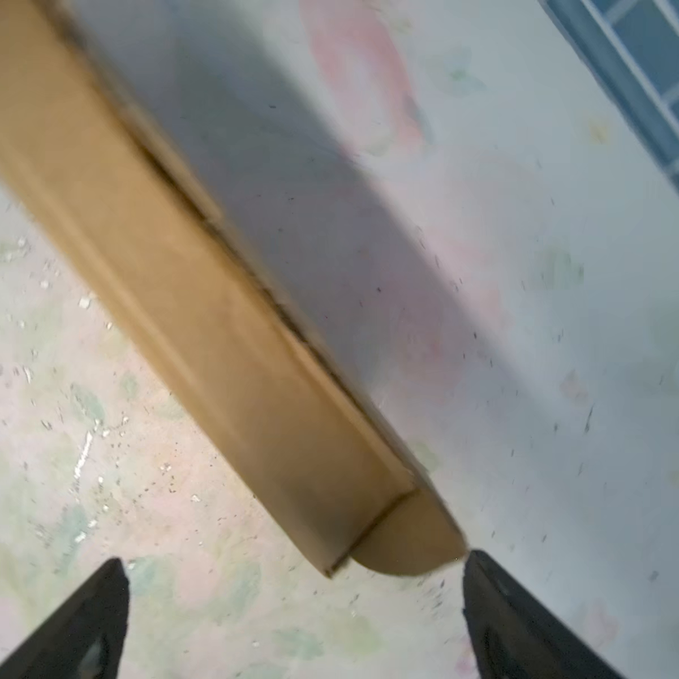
The cardboard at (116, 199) lies roughly 0.120 m from the fingertips.
